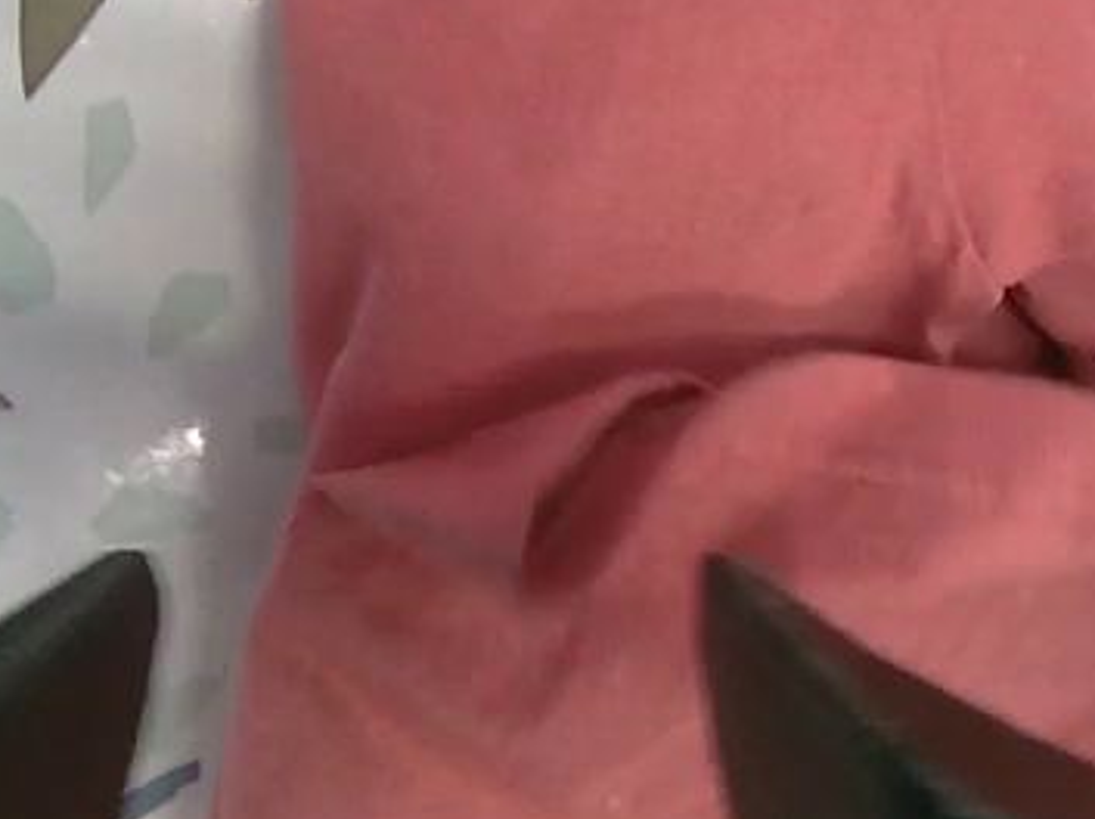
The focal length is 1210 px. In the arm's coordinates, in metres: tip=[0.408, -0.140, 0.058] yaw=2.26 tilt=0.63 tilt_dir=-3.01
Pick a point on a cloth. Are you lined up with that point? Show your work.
Cloth: pixel (876, 63)
Going straight down, the gripper lands at: (379, 513)
Offset right in the image ≈ 0.085 m
Offset up in the image ≈ 0.058 m
Image right, in the arm's axes = (cos(yaw), sin(yaw)) = (cos(2.26), sin(2.26)) = (-0.636, 0.772)
Image up, in the arm's axes = (-sin(yaw), cos(yaw)) = (-0.772, -0.636)
Move = offset right × image right + offset up × image up = 0.085 × (-0.636, 0.772) + 0.058 × (-0.772, -0.636) = (-0.099, 0.029) m
Goal = tip + move = (0.408, -0.140) + (-0.099, 0.029) = (0.309, -0.111) m
Distance to move = √((-0.099)² + 0.029²) = 0.103 m
Lined up (within 0.02 m)? 0.103 ≥ 0.02, so no
